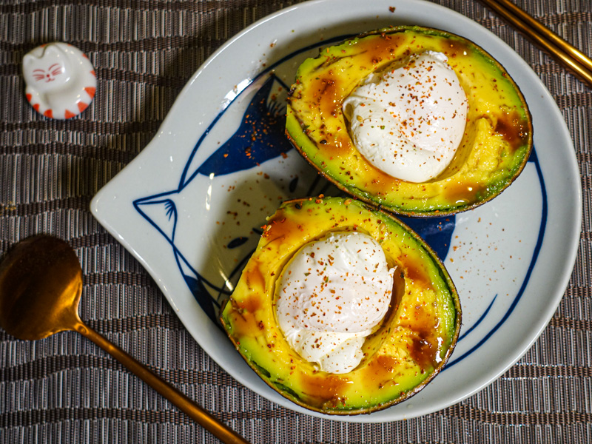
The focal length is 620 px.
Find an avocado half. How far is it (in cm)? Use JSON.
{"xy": [474, 152], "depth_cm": 25.7}
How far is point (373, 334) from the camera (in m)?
0.266
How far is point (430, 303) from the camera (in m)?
0.252
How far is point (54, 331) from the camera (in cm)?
29.7
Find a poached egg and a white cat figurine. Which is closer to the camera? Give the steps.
Poached egg: at (334, 298), depth ≈ 25.2 cm
White cat figurine: at (58, 80), depth ≈ 29.9 cm
Comparison: 25.2 < 29.9
Closer: poached egg
